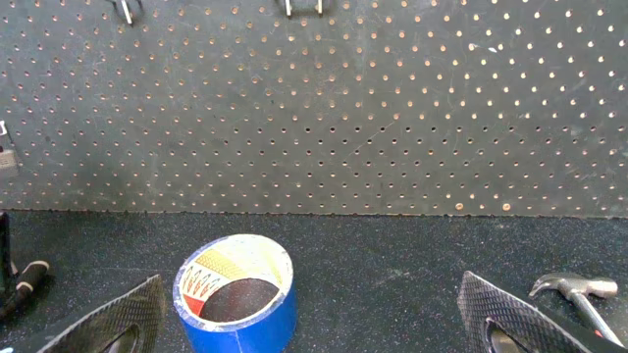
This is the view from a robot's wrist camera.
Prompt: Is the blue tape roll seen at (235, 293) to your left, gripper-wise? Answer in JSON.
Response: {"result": true}

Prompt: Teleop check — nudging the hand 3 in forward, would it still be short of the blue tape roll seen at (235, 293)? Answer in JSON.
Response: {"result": true}

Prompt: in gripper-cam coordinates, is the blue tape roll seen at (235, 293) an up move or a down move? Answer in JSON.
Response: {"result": "down"}

